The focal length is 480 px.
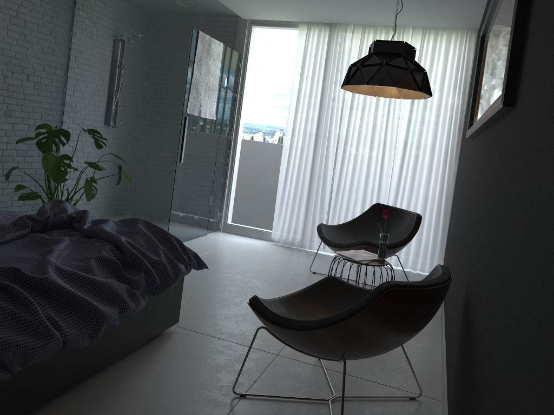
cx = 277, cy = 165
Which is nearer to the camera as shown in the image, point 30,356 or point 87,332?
point 30,356

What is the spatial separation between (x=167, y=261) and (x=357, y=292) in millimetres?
988

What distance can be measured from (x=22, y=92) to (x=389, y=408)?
4080mm

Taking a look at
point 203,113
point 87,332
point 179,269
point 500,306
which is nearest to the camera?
point 500,306

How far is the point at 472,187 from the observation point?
2.55 meters

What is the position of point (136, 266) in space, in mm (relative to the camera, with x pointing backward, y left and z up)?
(-2148, 631, -456)

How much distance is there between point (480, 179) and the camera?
2140mm

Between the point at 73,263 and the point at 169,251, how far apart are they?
56 cm

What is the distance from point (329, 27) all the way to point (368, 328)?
4.05 metres

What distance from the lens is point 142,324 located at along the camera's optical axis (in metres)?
2.41

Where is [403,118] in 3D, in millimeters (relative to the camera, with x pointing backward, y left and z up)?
(-4940, -1306, 485)

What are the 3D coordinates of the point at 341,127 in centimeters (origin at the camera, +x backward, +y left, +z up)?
(-514, -70, 40)

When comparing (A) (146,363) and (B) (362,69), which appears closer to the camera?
(A) (146,363)

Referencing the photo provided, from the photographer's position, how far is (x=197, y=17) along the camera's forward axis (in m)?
5.85

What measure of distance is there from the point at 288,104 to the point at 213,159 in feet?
3.48

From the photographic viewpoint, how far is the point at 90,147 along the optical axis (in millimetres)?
4833

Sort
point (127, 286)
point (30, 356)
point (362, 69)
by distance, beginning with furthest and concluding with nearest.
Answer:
point (362, 69)
point (127, 286)
point (30, 356)

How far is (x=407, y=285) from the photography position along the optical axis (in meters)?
1.77

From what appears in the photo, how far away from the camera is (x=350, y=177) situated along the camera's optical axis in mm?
5153

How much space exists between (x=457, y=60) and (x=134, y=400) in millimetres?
4166

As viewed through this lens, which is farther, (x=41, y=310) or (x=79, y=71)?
(x=79, y=71)

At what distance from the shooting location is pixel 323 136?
5.20 m

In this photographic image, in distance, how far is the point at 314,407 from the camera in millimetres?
2122
